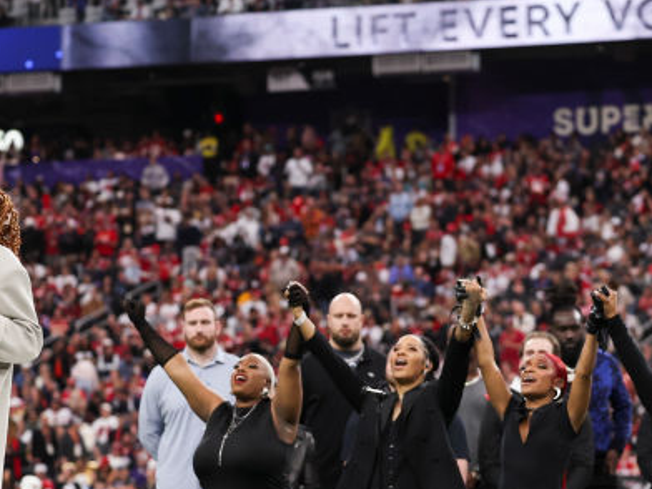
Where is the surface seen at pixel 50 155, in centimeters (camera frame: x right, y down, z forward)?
(-534, -172, 4667)

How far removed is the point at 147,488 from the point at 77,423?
130 inches

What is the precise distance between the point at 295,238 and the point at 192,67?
741cm

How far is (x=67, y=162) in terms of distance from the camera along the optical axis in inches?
1751

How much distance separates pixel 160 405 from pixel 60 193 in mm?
29662

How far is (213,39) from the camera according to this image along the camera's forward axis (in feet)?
141

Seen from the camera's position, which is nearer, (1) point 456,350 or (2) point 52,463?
(1) point 456,350

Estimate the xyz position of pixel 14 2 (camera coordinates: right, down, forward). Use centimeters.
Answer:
(-581, -451, 4500)

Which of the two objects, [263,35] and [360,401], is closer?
[360,401]

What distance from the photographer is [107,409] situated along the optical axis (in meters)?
32.3

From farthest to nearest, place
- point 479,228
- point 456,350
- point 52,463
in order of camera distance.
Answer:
point 479,228 → point 52,463 → point 456,350

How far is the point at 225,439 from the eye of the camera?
11.0m

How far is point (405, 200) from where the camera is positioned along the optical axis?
126 ft

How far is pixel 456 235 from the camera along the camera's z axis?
36.7m

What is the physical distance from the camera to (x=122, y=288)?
38.2 meters

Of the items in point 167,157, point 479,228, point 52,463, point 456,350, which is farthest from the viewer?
point 167,157

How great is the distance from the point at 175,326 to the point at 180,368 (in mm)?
24438

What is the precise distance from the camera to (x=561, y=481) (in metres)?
11.3

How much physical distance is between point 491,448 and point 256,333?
21293 millimetres

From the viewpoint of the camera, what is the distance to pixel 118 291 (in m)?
37.6

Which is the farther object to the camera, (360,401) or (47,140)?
(47,140)

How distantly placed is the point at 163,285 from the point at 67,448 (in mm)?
7759

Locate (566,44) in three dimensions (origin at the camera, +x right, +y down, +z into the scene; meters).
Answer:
(4.10, -3.42, 40.39)
